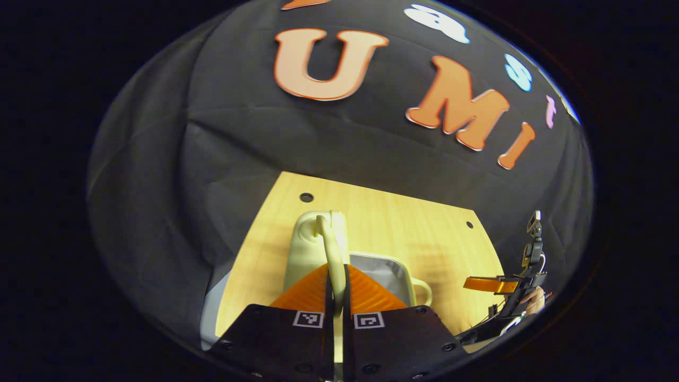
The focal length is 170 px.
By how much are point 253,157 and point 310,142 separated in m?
0.277

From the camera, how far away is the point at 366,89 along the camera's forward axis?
41.6 cm

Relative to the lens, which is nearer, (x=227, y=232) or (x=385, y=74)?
(x=385, y=74)

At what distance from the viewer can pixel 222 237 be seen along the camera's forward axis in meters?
0.819

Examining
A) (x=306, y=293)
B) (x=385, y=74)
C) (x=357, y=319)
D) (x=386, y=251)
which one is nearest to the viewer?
(x=357, y=319)

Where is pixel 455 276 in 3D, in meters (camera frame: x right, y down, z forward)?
(0.448, 0.354, 0.459)

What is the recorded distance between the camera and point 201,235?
0.728 metres

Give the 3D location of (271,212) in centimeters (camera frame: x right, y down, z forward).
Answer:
(-24.7, 7.7, 59.3)

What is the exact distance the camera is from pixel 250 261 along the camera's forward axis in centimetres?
41.6

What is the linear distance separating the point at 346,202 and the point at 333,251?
569 millimetres

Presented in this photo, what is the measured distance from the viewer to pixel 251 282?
0.362m

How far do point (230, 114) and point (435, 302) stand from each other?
1.053 m

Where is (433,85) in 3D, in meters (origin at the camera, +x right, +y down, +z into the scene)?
(0.262, -0.341, 0.318)

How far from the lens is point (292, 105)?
49.1 cm

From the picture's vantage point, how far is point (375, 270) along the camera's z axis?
0.469 m

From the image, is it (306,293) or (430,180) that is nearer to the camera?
(306,293)

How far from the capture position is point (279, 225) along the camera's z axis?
0.557 meters

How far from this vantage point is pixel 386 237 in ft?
1.908

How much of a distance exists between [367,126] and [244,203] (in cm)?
73.0

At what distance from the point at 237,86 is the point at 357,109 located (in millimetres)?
441

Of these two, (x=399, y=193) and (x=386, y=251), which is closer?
(x=386, y=251)

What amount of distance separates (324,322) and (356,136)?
0.581m

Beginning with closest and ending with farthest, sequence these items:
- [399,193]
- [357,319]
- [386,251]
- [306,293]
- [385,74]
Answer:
[357,319]
[306,293]
[385,74]
[386,251]
[399,193]
